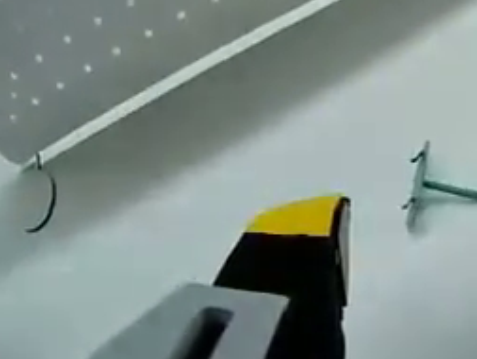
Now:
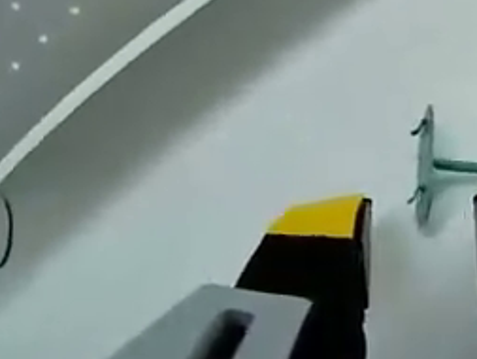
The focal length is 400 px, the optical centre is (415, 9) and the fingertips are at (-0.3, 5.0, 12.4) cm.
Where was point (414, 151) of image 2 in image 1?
[412, 174]
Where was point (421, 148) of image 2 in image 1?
[417, 172]
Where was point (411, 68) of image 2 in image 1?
[414, 113]
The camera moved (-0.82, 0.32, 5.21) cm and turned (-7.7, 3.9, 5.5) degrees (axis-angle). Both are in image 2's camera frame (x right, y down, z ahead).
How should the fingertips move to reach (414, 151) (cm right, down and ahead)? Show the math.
Same point in image 1: (412, 174)
Lens distortion: too large to triangulate
Estimated depth: about 15.0 cm
Right of the camera: about 0.0 cm
Down from the camera: about 5.6 cm
Offset = (right, down, depth) - fingertips = (0.0, 5.6, 15.0) - (-0.3, 5.0, 12.4) = (0.3, 0.6, 2.6) cm
Between the fingers? no
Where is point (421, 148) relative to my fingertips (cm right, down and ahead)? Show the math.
Same point in image 1: (417, 172)
Lens distortion: too large to triangulate
Estimated depth: about 14.2 cm
Right of the camera: about 0.2 cm
Down from the camera: about 5.1 cm
Offset = (right, down, depth) - fingertips = (0.2, 5.1, 14.2) - (-0.3, 5.0, 12.4) = (0.5, 0.1, 1.8) cm
Between the fingers? no
